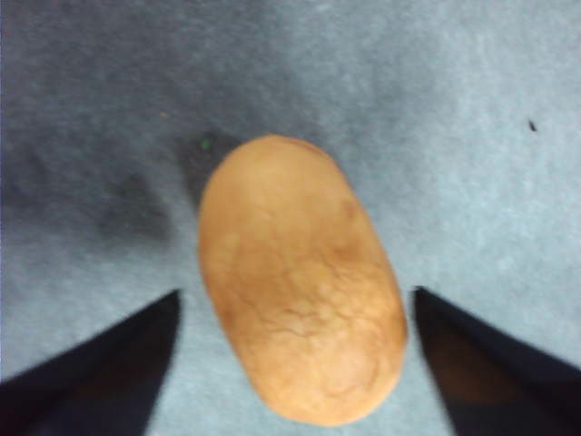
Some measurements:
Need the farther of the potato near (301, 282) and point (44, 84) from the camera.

That's point (44, 84).

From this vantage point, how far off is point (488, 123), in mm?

Maybe 173 millimetres.

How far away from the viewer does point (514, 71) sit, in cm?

I'd say 17.0 centimetres.

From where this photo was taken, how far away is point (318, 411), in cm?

Point (318, 411) sits about 12.0 centimetres away.

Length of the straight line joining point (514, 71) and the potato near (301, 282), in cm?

Approximately 13.2 centimetres.

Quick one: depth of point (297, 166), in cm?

About 11.6 centimetres.

